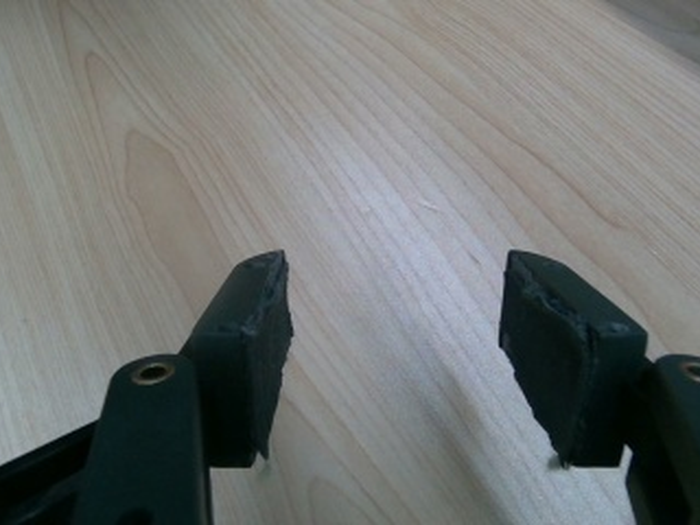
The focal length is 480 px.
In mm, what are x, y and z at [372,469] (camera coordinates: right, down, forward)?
(7, 60, 137)

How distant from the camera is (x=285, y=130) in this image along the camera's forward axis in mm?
194

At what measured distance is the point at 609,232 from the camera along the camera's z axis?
160 millimetres

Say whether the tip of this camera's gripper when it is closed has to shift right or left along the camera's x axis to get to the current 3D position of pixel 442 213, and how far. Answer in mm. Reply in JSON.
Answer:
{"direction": "right", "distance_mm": 23}

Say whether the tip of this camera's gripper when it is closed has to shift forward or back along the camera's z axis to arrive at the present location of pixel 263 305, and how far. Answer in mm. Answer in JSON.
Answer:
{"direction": "back", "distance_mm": 32}

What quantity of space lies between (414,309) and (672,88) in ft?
0.451

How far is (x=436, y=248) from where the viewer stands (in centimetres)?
16.5

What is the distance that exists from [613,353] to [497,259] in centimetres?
9.4

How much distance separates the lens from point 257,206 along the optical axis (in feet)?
0.590

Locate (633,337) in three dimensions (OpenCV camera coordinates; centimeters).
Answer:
(4.1, 1.1, 6.8)

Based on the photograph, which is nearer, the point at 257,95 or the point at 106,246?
the point at 106,246

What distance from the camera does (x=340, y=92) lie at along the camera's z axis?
19.9 cm

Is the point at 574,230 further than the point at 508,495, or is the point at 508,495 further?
the point at 574,230

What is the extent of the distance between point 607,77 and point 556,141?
1.56 inches

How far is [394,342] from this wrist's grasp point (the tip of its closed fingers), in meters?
0.045

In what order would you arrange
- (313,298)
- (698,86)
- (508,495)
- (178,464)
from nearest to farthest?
(178,464) → (508,495) → (313,298) → (698,86)

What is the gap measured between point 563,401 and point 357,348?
3.26 inches

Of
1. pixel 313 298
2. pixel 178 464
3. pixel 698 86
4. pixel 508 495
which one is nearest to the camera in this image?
pixel 178 464

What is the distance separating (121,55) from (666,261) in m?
0.243

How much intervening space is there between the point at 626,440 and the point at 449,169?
0.404ft

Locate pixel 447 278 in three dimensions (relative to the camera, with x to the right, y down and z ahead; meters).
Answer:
(0.033, 0.005, 0.159)

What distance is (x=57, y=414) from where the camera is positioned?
154mm

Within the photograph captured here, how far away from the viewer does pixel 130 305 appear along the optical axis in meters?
0.168

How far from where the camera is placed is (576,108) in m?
0.184

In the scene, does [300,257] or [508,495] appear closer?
[508,495]

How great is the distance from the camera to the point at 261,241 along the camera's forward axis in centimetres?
17.3

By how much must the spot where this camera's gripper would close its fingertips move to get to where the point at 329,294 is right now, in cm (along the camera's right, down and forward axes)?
(-1.8, 0.4, 5.0)
